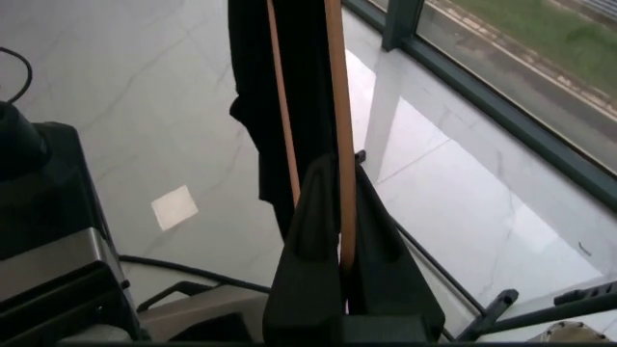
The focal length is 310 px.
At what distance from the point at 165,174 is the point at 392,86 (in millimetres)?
1127

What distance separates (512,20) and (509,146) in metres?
0.491

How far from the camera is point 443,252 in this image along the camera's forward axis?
3.616ft

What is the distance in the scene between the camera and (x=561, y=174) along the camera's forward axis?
1214 millimetres

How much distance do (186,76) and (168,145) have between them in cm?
45.0

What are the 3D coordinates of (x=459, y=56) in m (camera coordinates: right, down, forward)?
(0.720, -0.557, 1.456)

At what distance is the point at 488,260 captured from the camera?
3.531 ft

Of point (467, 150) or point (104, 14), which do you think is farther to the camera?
point (104, 14)

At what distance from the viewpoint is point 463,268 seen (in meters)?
1.069

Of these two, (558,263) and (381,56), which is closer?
(558,263)

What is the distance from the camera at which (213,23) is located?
1882 mm

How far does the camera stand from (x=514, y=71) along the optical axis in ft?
4.161

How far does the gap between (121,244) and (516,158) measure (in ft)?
5.252

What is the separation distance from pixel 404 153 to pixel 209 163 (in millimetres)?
835

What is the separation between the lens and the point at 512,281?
1.036 m

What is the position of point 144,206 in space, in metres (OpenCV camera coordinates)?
(-0.657, 0.130, 1.254)

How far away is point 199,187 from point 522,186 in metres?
1.290

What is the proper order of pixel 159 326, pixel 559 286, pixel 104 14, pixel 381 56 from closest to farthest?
pixel 159 326 < pixel 559 286 < pixel 381 56 < pixel 104 14

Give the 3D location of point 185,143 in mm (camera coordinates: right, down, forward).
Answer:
(-550, -143, 1415)

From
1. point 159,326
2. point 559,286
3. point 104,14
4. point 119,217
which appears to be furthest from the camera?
point 104,14

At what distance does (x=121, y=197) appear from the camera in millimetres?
1279

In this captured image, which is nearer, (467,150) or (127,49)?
(467,150)

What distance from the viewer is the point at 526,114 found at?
1301 millimetres
